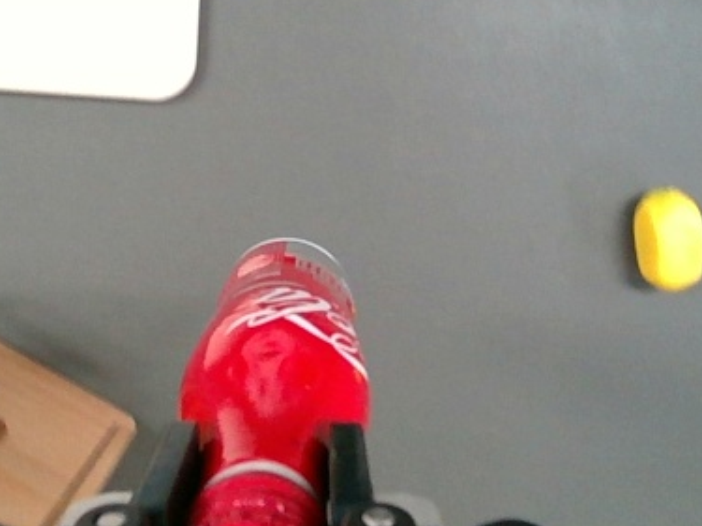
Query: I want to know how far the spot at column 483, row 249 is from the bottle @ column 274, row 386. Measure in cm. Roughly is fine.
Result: About 48 centimeters
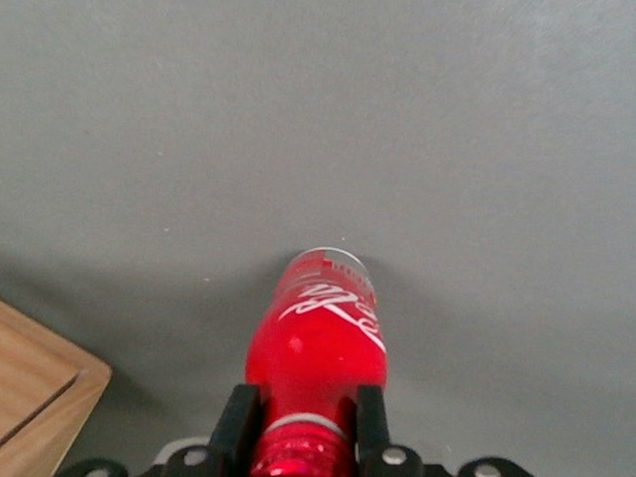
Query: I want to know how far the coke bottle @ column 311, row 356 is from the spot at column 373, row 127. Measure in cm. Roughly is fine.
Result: About 18 centimeters
